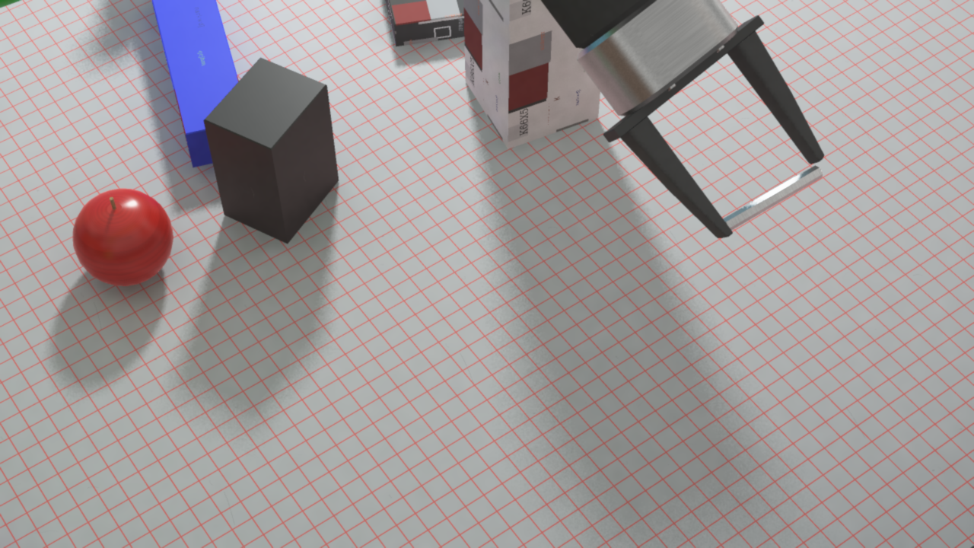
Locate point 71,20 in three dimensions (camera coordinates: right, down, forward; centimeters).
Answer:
(-32.4, -19.8, 121.2)

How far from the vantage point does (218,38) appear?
1.147 m

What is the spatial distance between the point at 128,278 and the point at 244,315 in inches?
3.14

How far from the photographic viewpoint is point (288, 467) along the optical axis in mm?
970

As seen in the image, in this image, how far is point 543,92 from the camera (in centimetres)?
109.7

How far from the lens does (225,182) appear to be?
3.469 feet

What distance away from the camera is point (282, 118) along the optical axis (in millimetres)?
1014

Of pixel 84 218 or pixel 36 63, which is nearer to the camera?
pixel 84 218

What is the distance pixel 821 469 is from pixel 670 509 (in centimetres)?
10.0

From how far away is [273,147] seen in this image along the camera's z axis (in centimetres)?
99.9

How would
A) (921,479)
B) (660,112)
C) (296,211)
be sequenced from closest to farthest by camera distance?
(921,479) < (296,211) < (660,112)

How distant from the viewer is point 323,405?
998 millimetres

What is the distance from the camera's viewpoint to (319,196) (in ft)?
3.581

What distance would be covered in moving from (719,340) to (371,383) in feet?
0.757

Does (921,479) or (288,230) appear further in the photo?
(288,230)

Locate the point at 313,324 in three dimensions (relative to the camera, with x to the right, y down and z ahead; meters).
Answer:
(-0.115, 0.034, 1.036)

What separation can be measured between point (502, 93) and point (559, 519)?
1.033ft

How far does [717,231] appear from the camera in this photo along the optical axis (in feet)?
2.696

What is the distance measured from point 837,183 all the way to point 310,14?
0.425m

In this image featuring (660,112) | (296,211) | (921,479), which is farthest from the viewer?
(660,112)

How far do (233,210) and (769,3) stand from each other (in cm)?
45.4

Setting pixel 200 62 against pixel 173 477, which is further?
pixel 200 62

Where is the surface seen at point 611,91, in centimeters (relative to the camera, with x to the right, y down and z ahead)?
(6.5, -9.5, 81.1)
